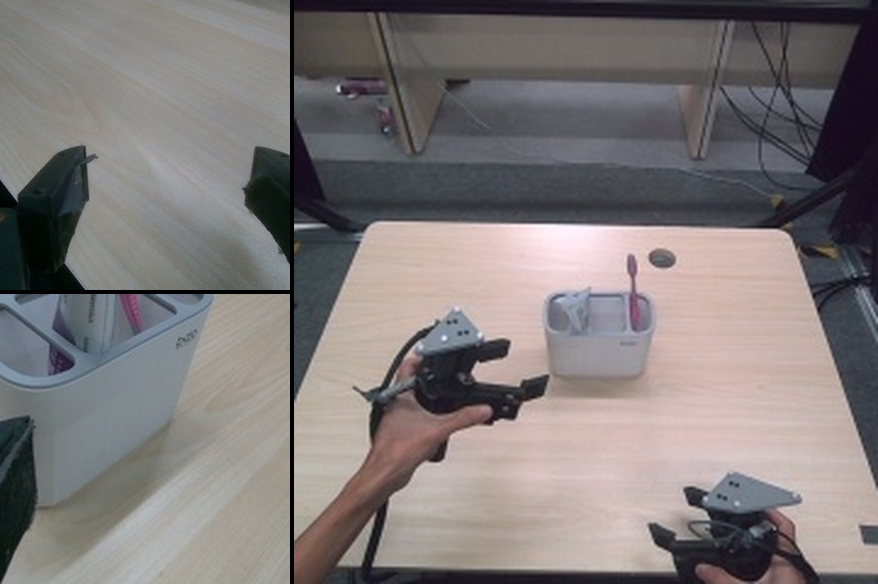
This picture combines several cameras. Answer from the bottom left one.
| measured depth of the spot at (190, 311) (mm) | 235 |
| distant one of the spot at (279, 425), the spot at (233, 582) | spot at (279, 425) |
| the spot at (139, 395) range from camera (mm) | 249 |
| distance camera to the spot at (180, 471) (mm) | 301 |
| the spot at (190, 342) observed depth (mm) | 259 |
| depth at the spot at (262, 382) (mm) | 383 |
| d(the spot at (262, 382), the spot at (279, 425)) (mm) | 55 |
